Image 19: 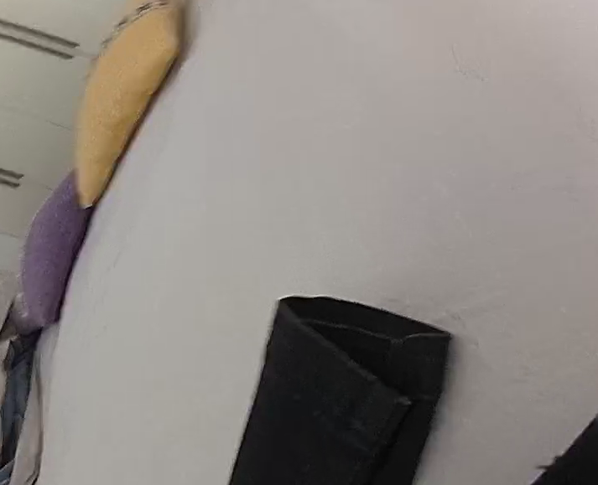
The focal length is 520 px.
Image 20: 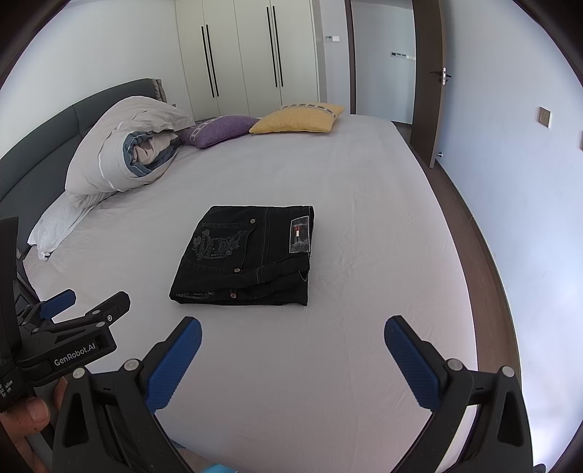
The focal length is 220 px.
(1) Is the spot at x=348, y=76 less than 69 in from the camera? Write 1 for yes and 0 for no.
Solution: 0
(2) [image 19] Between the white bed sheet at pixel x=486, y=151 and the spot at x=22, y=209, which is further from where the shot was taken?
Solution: The spot at x=22, y=209
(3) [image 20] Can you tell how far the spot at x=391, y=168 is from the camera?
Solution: 28.5 in
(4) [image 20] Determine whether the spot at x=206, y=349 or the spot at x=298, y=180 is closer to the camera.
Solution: The spot at x=206, y=349
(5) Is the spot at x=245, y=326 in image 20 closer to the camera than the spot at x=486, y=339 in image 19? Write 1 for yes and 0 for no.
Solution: 0
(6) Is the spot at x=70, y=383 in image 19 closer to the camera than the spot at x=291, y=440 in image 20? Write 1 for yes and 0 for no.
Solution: 0
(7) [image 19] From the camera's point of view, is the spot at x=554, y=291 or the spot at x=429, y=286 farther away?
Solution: The spot at x=429, y=286
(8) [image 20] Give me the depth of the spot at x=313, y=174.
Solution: 28.1 in
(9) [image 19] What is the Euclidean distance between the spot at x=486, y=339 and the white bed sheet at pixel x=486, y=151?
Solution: 3.1 in
